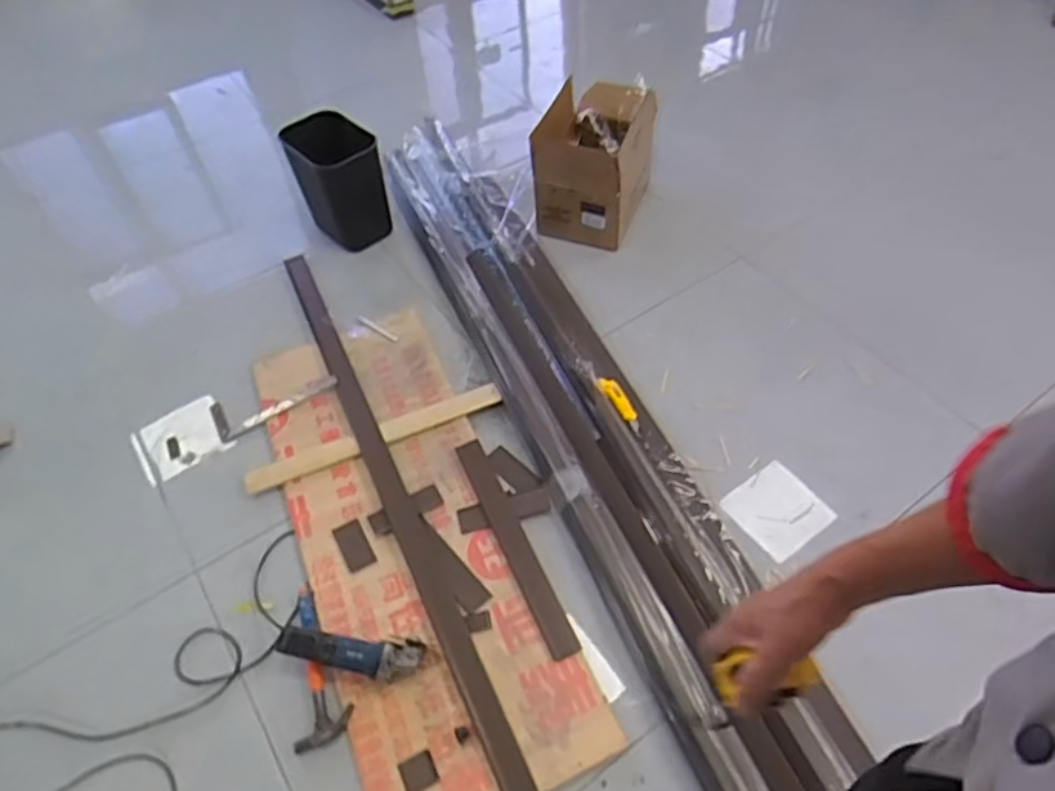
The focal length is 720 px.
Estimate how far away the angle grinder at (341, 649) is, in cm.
132.7
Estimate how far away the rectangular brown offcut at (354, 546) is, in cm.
150.9
